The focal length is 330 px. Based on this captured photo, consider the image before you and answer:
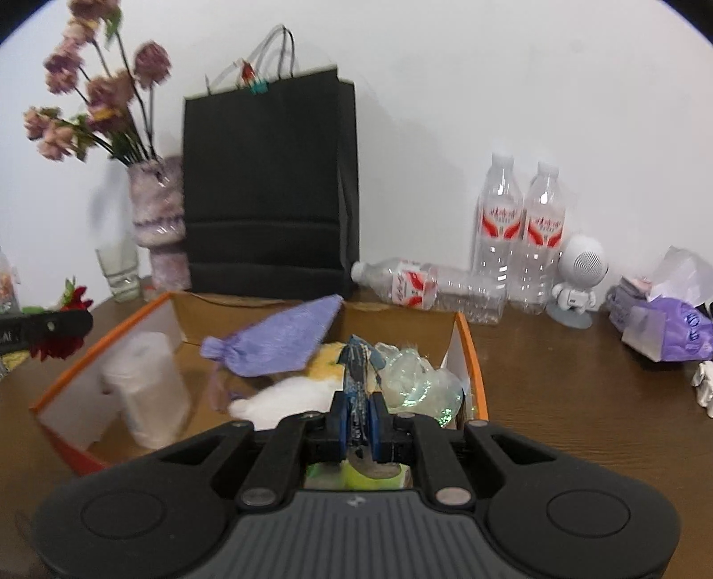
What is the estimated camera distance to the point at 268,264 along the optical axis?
453 mm

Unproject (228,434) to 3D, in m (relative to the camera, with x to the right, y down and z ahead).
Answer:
(-0.035, 0.031, 0.081)

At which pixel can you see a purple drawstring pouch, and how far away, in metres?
(285, 343), 0.279 metres

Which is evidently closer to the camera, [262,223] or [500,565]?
[500,565]

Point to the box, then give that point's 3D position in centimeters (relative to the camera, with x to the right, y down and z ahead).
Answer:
[473, 352], at (8.9, 2.5, 24.6)

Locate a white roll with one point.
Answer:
[147, 388]

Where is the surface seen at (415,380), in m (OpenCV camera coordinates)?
(0.042, 0.043, 0.234)

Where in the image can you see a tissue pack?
(664, 330)

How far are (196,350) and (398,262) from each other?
0.967ft

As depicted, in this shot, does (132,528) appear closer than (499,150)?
Yes

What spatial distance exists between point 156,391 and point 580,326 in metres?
0.543

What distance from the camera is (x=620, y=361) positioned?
344 mm

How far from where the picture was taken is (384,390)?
0.763ft

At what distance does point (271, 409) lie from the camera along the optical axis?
0.755 feet

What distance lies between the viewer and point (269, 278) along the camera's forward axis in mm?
460

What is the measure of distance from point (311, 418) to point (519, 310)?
1.513 ft

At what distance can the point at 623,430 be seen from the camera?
24.2 cm

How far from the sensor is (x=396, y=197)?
0.485 metres

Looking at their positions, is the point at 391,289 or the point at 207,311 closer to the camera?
the point at 207,311

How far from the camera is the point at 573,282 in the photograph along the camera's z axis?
1.375ft

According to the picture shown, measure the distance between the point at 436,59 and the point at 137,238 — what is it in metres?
0.565
